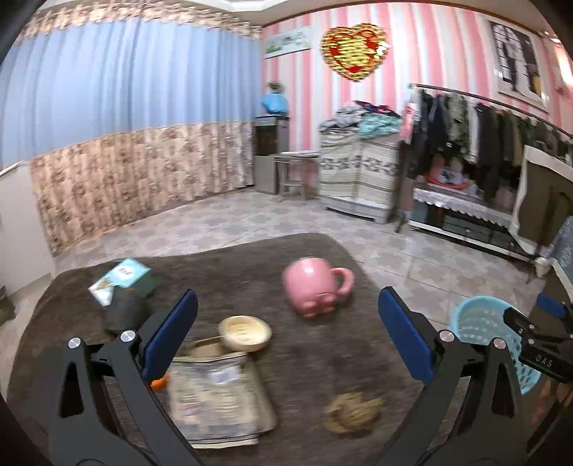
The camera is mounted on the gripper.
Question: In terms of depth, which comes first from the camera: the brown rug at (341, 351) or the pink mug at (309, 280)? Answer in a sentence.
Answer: When the brown rug at (341, 351) and the pink mug at (309, 280) are compared by distance to the camera, the closer is the brown rug.

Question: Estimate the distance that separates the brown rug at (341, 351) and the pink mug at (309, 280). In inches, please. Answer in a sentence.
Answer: distance from the brown rug at (341, 351) to the pink mug at (309, 280) is roughly 4.3 inches

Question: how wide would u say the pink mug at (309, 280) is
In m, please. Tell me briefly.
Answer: Measured across, the pink mug at (309, 280) comes to 0.081 metres.

